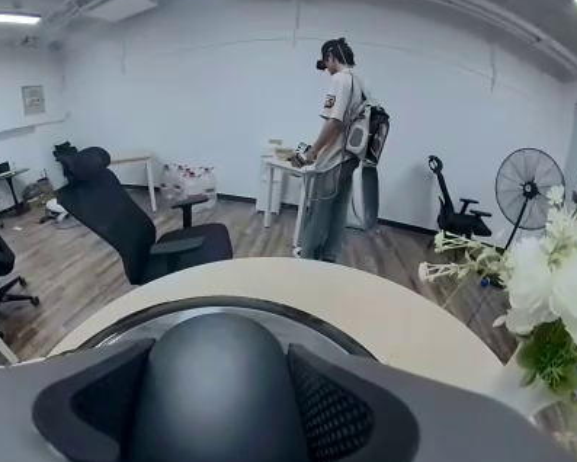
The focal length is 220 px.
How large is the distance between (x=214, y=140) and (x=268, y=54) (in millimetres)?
1310

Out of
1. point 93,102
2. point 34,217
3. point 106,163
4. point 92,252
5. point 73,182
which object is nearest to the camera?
point 73,182

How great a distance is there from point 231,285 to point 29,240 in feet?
9.926

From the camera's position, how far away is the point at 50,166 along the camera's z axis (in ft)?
8.556

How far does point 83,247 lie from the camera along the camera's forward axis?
1.601m

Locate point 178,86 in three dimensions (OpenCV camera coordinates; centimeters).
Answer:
(-141.8, -208.4, 251.5)

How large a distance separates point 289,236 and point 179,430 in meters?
2.355

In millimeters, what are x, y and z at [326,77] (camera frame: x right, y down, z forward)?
(527, -1779, 2386)

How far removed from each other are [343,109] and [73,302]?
2286 millimetres

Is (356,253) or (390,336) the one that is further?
(356,253)

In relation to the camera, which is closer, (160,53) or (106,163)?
(106,163)

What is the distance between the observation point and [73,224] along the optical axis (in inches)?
76.36

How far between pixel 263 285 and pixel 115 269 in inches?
65.83

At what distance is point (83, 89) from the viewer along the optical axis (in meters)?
2.500

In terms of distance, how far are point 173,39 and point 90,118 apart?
219.8 cm

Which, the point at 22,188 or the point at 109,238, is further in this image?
the point at 22,188

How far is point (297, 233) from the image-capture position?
7.014 feet

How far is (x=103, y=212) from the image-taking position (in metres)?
0.829

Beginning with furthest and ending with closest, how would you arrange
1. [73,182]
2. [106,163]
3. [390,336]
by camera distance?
[106,163]
[73,182]
[390,336]

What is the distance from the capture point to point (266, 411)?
0.065 meters

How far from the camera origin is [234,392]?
6.2 centimetres

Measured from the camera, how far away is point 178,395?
0.188 feet

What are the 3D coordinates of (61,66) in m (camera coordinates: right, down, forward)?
(-4.130, -3.493, 2.241)
